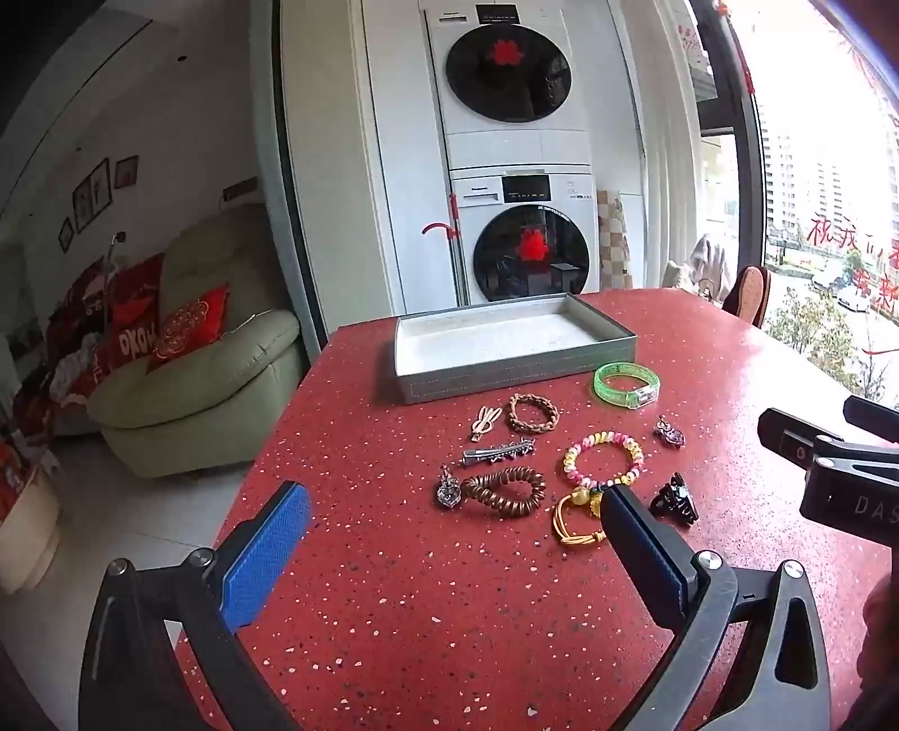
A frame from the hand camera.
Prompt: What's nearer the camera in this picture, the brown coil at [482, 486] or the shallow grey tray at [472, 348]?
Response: brown coil

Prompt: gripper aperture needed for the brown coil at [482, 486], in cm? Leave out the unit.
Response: 5.4

